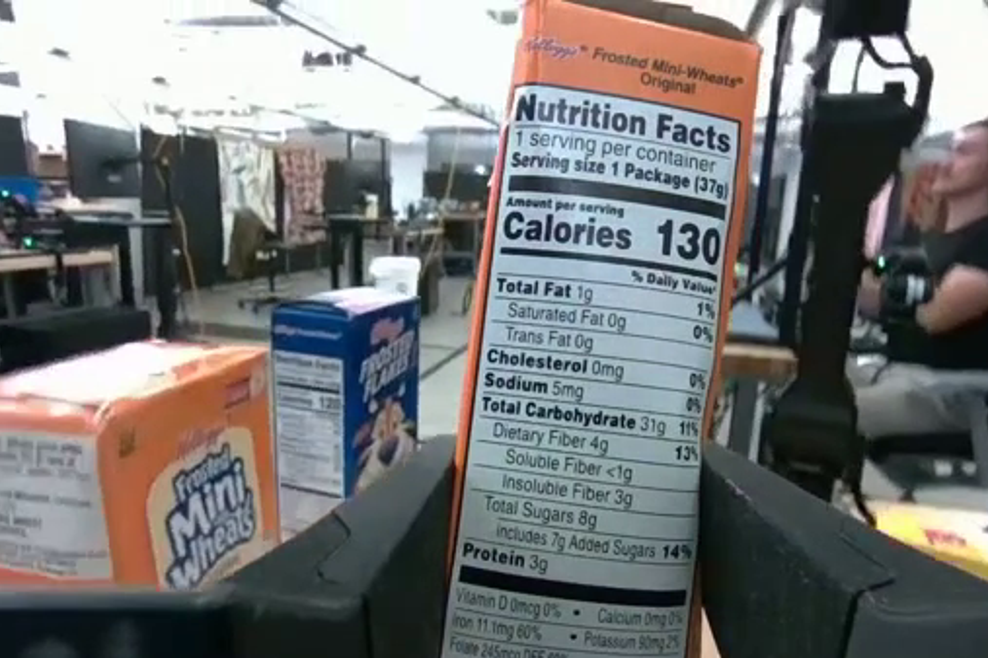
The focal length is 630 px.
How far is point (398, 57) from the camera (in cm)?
545.5
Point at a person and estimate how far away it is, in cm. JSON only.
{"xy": [951, 273], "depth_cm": 177.2}
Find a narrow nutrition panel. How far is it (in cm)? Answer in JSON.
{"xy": [601, 331], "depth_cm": 9.1}
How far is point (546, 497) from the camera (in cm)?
9.0
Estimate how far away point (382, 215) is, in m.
6.00
